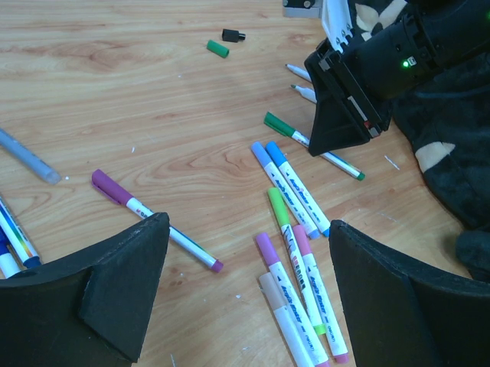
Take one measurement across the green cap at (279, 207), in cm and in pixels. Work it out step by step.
True size ≈ 4.0 cm
Opposite edges: (272, 188), (285, 224)
Size in pixels = sqrt((285 - 272)^2 + (224 - 188)^2) = 38 px
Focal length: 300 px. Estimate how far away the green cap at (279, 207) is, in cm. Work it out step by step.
Depth = focal length * true size / size in pixels = 300 * 4.0 / 38 = 31.6 cm
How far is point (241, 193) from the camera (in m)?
0.307
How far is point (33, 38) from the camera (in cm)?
33.6
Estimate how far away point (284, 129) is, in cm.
36.2
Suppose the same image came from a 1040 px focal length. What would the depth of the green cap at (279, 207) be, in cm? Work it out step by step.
Depth = focal length * true size / size in pixels = 1040 * 4.0 / 38 = 109.5 cm
